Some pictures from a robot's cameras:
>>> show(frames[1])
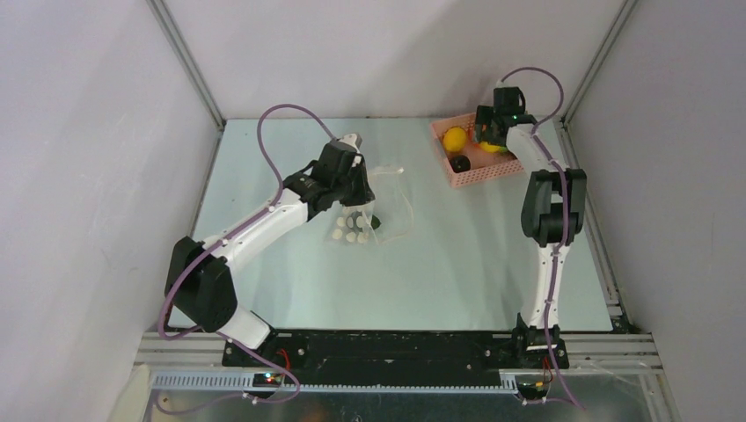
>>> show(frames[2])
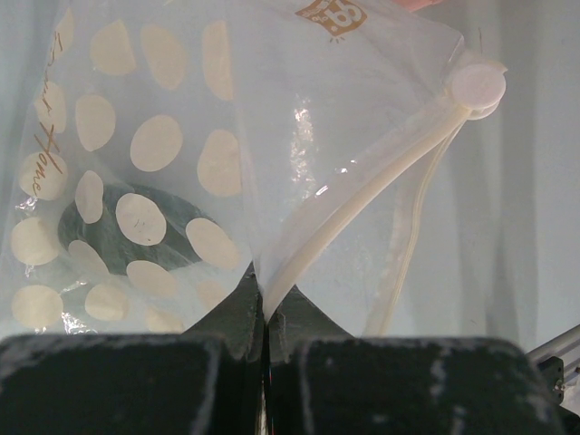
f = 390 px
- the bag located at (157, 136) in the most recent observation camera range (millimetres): 285
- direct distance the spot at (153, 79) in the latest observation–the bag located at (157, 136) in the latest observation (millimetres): 41
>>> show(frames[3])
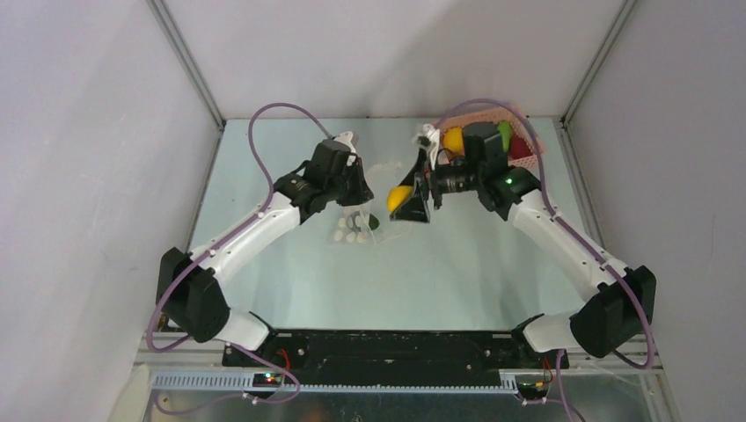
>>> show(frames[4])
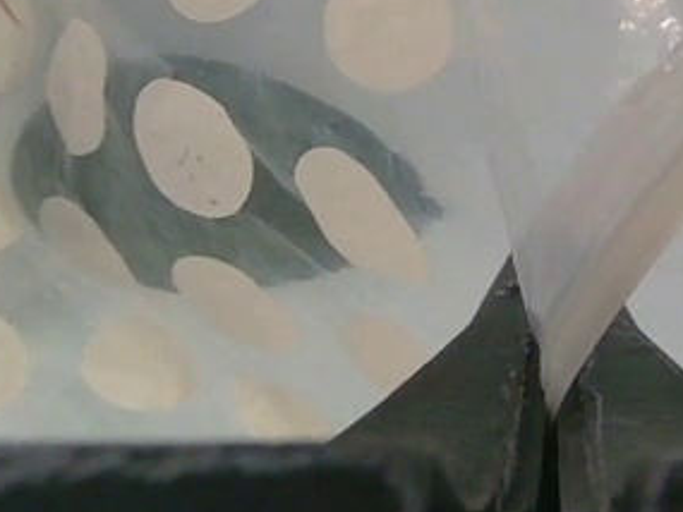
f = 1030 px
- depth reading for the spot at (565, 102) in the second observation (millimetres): 488
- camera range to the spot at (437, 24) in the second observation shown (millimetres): 378
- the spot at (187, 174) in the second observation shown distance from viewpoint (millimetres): 297
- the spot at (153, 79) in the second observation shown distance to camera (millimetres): 279
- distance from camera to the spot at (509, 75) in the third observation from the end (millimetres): 436
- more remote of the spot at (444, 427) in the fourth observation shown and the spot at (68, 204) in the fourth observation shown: spot at (68, 204) in the fourth observation shown
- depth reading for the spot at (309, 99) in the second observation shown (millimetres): 332
